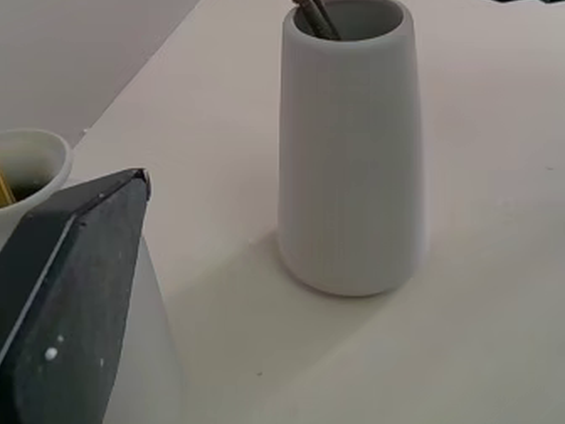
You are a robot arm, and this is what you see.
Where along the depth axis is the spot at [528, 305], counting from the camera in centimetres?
33.0
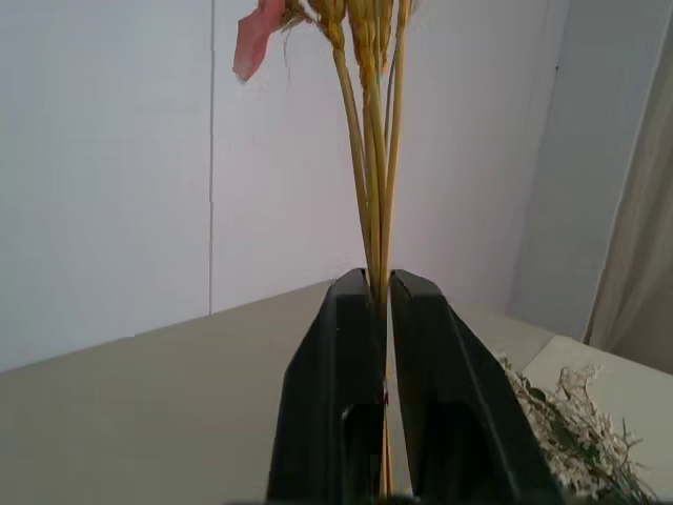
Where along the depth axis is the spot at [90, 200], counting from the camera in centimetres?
47.7
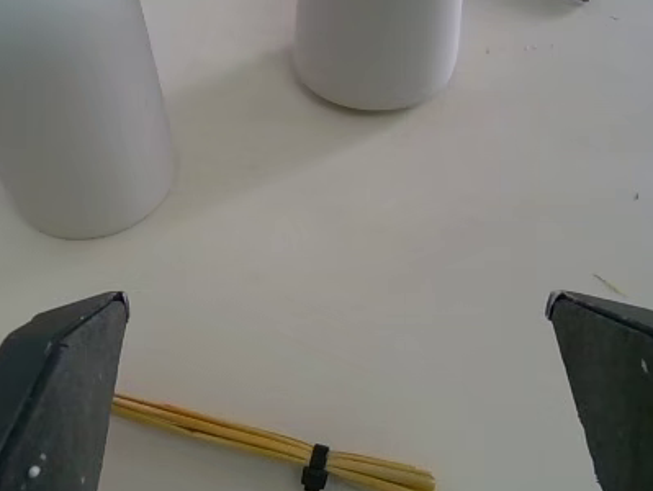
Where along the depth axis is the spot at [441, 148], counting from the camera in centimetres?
30.9
